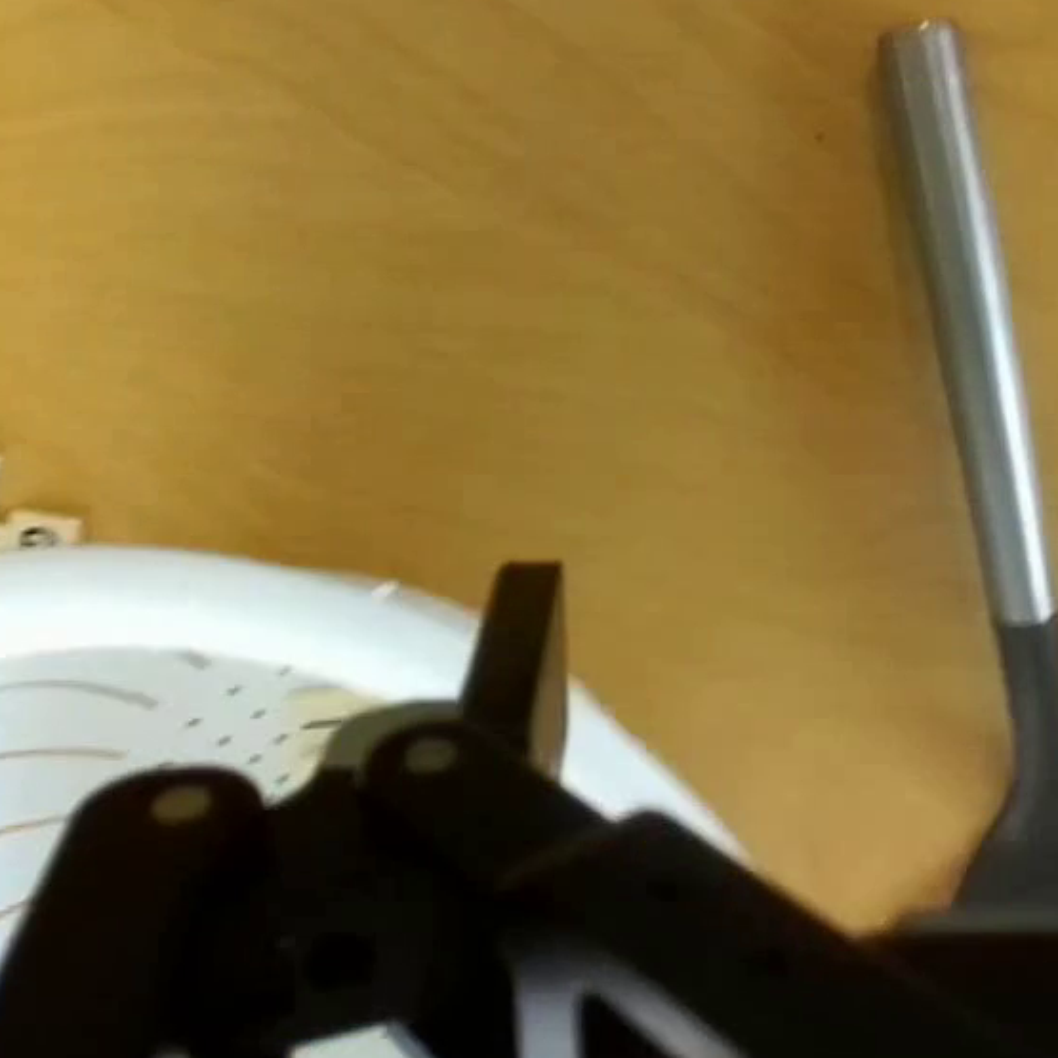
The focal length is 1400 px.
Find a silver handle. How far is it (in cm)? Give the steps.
Location: (944, 183)
Opposite edges: (911, 25), (1029, 624)
Apparent size = √((1029 - 911)² + (624 - 25)²) = 611 px
Real size ≈ 16.3 cm
Distance from the camera = focal length · real size / apparent size = 1400 · 16.3 / 611 = 37.3 cm
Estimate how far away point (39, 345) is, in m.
0.392
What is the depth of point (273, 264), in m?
0.384
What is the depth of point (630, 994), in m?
0.084
